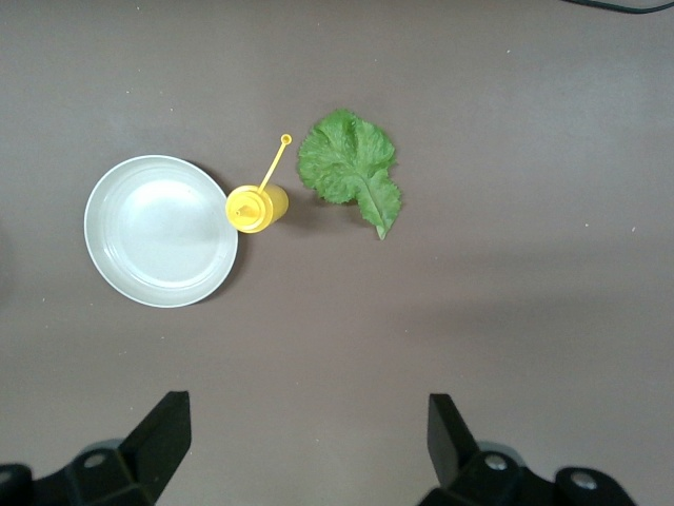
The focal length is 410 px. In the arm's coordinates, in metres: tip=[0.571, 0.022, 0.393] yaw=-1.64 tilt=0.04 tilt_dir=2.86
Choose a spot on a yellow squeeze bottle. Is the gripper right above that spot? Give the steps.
Yellow squeeze bottle: at (254, 208)
Where the gripper would land: (331, 254)
Gap right in the image: about -0.071 m
Gap up in the image: about 0.069 m
Image right, in the arm's axes = (cos(yaw), sin(yaw)) = (cos(-1.64), sin(-1.64)) = (-0.069, -0.998)
Image up, in the arm's axes = (-sin(yaw), cos(yaw)) = (0.998, -0.069)
Move = gap right * image right + gap up * image up = -0.071 * (-0.069, -0.998) + 0.069 * (0.998, -0.069) = (0.074, 0.066) m
Target = tip + move = (0.571, 0.022) + (0.074, 0.066) = (0.645, 0.088) m
Length of the move = sqrt(0.074^2 + 0.066^2) = 0.099 m
Lined up (within 0.02 m)? 0.099 >= 0.02, so no
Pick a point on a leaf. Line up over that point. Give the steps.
Leaf: at (348, 153)
Where the gripper would land: (331, 254)
Gap right in the image: about 0.024 m
Gap up in the image: about 0.132 m
Image right, in the arm's axes = (cos(yaw), sin(yaw)) = (cos(-1.64), sin(-1.64)) = (-0.069, -0.998)
Image up, in the arm's axes = (-sin(yaw), cos(yaw)) = (0.998, -0.069)
Move = gap right * image right + gap up * image up = 0.024 * (-0.069, -0.998) + 0.132 * (0.998, -0.069) = (0.130, -0.033) m
Target = tip + move = (0.571, 0.022) + (0.130, -0.033) = (0.701, -0.011) m
Length of the move = sqrt(0.130^2 + (-0.033)^2) = 0.134 m
Lined up to begin with (within 0.02 m)? 0.134 >= 0.02, so no
